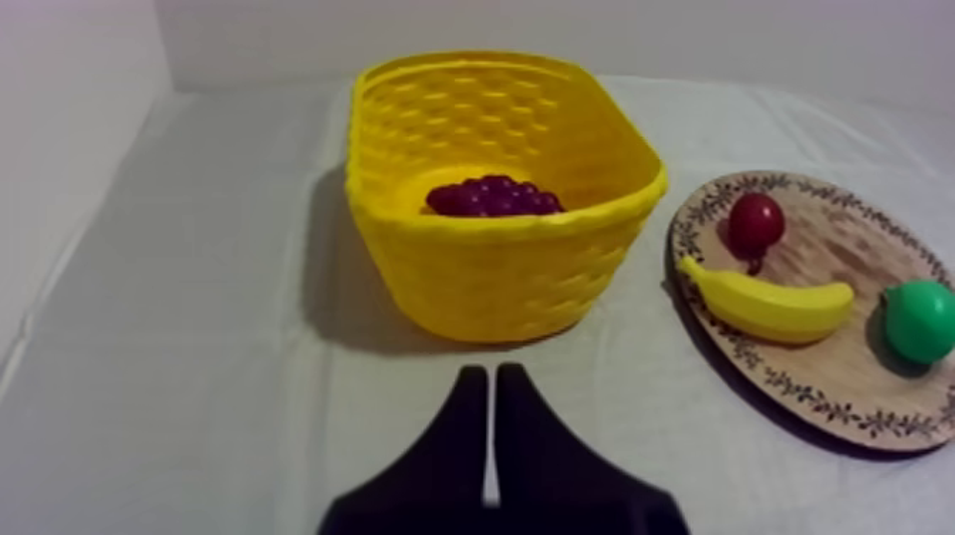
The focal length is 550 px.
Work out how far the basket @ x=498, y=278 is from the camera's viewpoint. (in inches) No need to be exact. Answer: 12
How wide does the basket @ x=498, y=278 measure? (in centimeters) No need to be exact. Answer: 18
